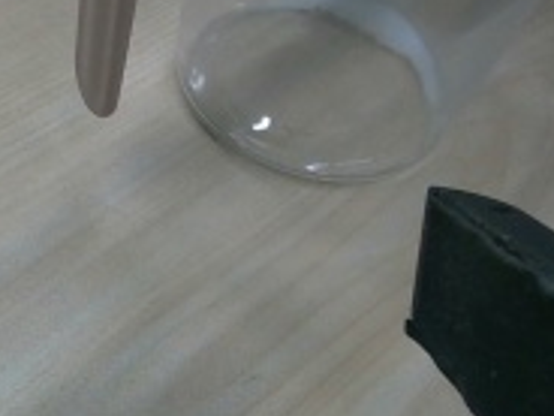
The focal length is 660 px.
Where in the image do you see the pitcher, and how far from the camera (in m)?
[323,46], 0.139 m

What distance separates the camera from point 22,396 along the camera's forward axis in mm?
124

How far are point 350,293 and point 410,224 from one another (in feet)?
0.09

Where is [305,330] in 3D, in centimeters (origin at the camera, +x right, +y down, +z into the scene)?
(0.6, 2.7, 14.9)

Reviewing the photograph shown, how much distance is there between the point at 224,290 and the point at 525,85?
0.12 meters

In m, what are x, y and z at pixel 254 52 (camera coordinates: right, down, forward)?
(-0.005, -0.034, 0.145)

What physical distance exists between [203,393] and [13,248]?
5.3cm

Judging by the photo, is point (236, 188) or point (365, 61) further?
point (236, 188)

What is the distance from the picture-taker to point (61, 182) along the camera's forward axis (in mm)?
154

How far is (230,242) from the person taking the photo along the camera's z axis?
0.514 ft

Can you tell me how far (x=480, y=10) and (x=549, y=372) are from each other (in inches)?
3.13

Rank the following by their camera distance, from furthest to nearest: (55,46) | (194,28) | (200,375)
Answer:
(55,46) > (194,28) > (200,375)

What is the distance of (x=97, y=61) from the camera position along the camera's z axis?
0.13m

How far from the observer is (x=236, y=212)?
162mm

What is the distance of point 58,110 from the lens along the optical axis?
0.548 feet

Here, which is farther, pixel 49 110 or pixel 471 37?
pixel 49 110

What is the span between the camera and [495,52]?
15.4 centimetres

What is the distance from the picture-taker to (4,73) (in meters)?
0.17
